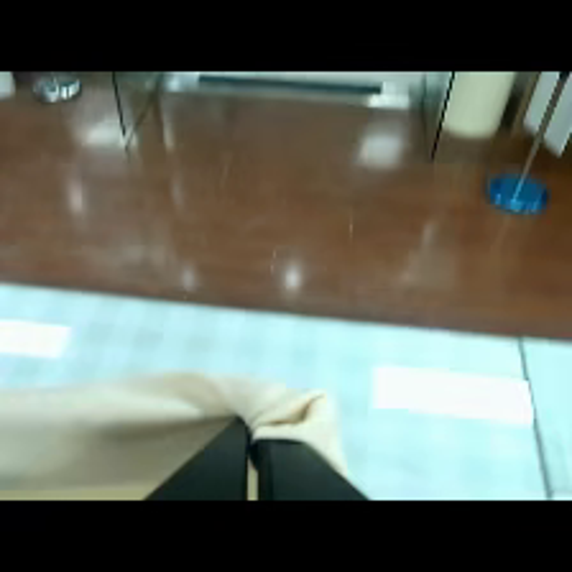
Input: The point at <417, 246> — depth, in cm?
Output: About 99.3 centimeters.
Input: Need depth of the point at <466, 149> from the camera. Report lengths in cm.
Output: About 117.8 centimeters.
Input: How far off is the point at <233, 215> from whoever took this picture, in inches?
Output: About 41.3 inches.
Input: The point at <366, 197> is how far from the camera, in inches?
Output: About 42.5 inches.
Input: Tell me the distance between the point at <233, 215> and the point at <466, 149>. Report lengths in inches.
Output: About 19.9 inches.
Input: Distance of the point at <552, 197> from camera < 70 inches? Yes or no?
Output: Yes.
